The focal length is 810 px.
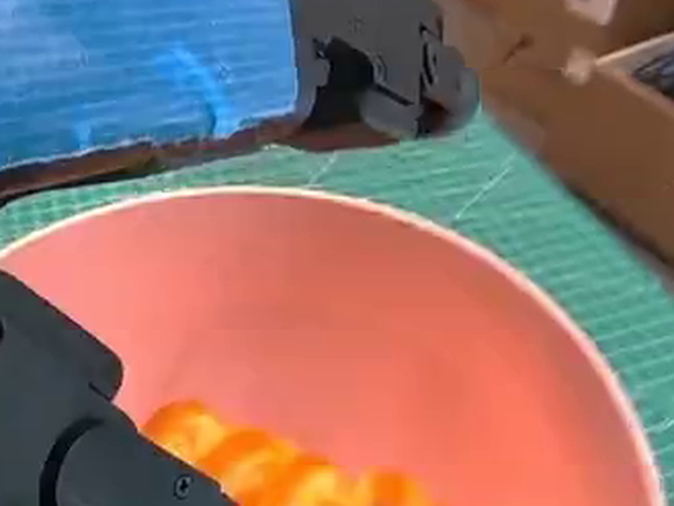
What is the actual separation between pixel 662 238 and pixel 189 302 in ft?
4.309

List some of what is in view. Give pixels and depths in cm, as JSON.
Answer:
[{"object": "bowl", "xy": [568, 390], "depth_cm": 21.5}]

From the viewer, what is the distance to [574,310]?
0.374 m

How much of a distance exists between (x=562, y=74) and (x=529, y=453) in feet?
4.827

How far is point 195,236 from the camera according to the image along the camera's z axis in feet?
0.824

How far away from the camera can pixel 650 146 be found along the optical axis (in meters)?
1.378

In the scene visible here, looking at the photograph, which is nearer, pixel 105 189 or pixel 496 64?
pixel 105 189

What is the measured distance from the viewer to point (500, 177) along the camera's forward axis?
0.453 meters

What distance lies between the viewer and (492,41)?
6.080 ft

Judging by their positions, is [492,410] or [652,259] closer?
[492,410]

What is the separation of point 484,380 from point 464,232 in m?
0.178

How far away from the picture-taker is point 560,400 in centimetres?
21.7

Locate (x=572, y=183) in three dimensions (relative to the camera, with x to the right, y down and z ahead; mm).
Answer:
(442, -131, 1537)

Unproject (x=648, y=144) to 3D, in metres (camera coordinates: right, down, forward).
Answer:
(0.523, -0.182, 1.378)

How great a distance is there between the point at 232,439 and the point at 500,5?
1609 millimetres

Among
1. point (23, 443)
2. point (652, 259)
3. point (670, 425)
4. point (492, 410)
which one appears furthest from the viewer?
point (652, 259)

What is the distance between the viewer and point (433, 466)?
25.4 centimetres

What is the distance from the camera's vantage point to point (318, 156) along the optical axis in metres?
0.453
